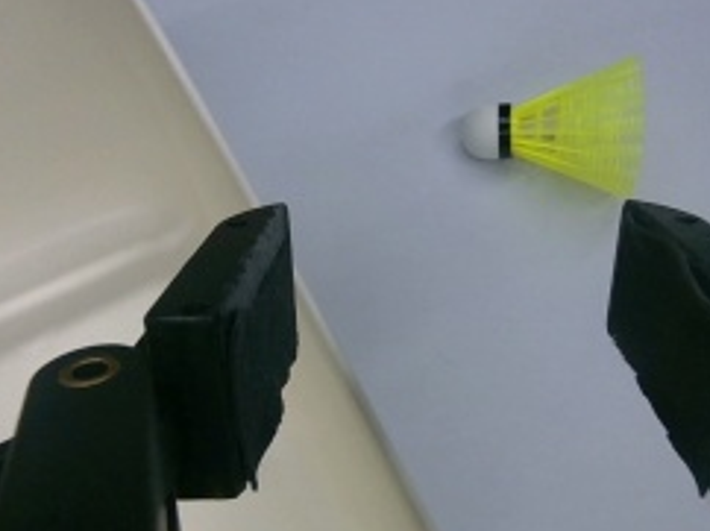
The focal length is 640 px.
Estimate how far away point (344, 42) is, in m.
0.333
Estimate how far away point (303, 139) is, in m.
0.311
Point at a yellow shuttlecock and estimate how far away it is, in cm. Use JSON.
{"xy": [573, 130], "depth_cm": 28.5}
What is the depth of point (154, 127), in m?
0.232
